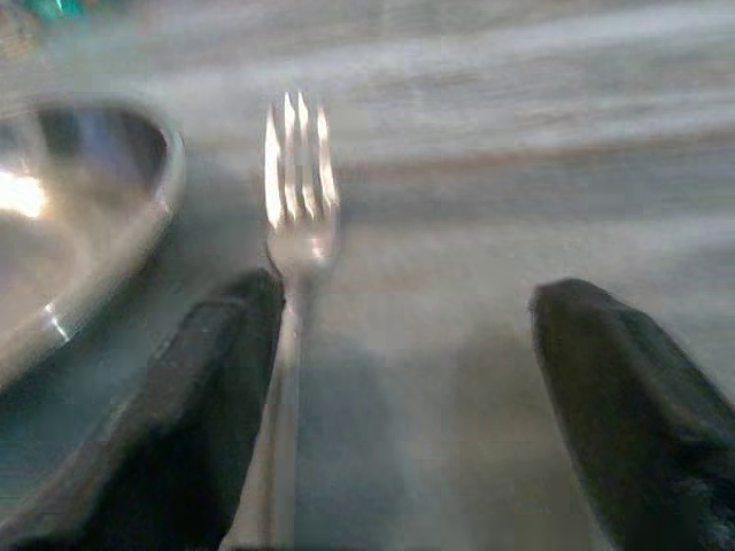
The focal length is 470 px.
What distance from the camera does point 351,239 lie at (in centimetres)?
12.8

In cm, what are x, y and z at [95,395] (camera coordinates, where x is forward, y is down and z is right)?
(9.9, 2.7, -5.8)

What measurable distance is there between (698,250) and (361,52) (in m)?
0.165

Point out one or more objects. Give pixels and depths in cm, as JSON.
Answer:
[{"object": "bowl", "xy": [69, 231], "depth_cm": 14.2}, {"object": "fork", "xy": [295, 172], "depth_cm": 15.0}]

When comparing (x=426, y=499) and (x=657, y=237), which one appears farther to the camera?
(x=657, y=237)

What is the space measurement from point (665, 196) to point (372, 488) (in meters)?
0.110

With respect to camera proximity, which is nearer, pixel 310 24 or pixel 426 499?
pixel 426 499

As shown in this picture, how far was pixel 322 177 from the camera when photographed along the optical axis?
148 mm

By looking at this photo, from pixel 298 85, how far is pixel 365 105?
38mm

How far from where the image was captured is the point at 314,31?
0.795 ft

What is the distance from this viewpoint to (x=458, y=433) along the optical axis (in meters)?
0.089

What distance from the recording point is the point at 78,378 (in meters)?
0.102

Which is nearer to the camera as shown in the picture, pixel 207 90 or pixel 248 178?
pixel 248 178

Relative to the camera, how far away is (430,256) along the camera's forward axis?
0.121m

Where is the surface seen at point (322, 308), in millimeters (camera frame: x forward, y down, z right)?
(113, 9, -11)

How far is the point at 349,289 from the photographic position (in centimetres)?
11.6

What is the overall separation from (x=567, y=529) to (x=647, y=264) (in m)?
0.067

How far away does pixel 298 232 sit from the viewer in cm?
13.1
